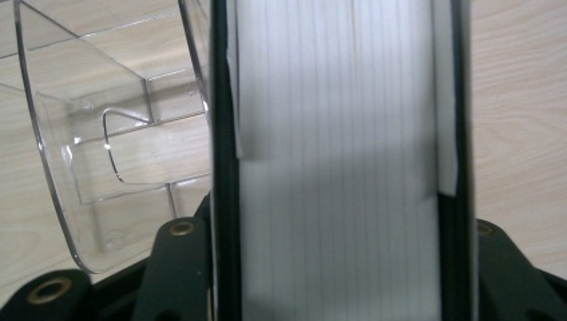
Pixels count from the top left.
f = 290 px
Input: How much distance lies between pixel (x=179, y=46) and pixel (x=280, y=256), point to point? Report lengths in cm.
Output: 25.1 cm
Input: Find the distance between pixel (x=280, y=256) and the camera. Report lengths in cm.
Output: I'd say 6.1 cm.
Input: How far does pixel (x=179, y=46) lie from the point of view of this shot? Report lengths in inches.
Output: That's 10.2 in.
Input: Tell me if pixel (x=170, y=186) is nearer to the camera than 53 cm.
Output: yes
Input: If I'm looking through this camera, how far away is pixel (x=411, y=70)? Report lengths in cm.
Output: About 6.0 cm from the camera.
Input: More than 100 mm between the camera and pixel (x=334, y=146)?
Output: no
